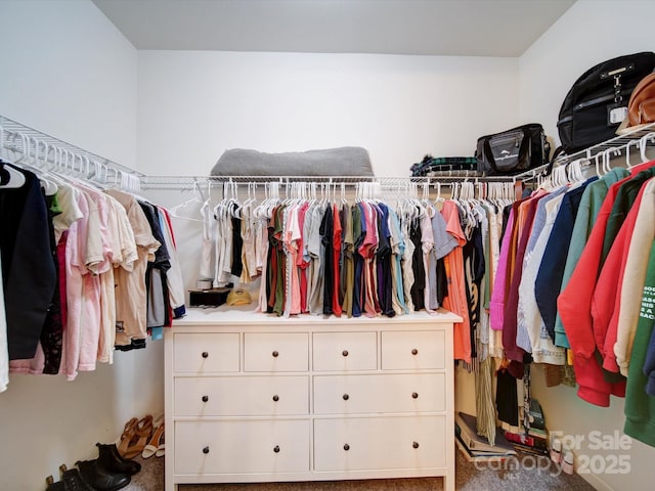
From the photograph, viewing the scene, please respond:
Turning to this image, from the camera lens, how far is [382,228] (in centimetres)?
151

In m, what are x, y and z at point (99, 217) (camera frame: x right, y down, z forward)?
(-0.96, -0.12, 1.08)

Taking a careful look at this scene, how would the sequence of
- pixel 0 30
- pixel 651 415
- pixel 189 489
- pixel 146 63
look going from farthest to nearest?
pixel 146 63 → pixel 189 489 → pixel 0 30 → pixel 651 415

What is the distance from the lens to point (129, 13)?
163 cm

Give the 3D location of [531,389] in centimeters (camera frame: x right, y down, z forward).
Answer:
(149, 105, 187)

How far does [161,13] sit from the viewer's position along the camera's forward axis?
5.35ft

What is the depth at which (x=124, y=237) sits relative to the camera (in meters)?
1.14

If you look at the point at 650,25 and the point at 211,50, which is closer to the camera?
the point at 650,25

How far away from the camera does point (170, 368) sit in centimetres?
141

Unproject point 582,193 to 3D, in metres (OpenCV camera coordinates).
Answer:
(1.02, -0.21, 1.02)

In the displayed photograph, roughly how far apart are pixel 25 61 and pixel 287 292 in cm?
173

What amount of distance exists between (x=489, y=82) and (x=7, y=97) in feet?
9.70

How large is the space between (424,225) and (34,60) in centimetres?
224

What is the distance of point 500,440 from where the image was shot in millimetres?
1704

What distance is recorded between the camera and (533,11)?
5.30ft

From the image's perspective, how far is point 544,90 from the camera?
5.90ft

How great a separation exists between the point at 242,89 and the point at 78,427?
2441mm

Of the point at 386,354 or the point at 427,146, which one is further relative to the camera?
the point at 427,146

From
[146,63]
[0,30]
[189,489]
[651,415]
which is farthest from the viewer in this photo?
[146,63]

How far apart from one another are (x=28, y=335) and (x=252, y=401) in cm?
99

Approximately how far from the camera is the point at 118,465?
1.51m

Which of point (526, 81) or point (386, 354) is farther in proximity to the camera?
point (526, 81)

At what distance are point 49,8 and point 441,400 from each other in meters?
2.99
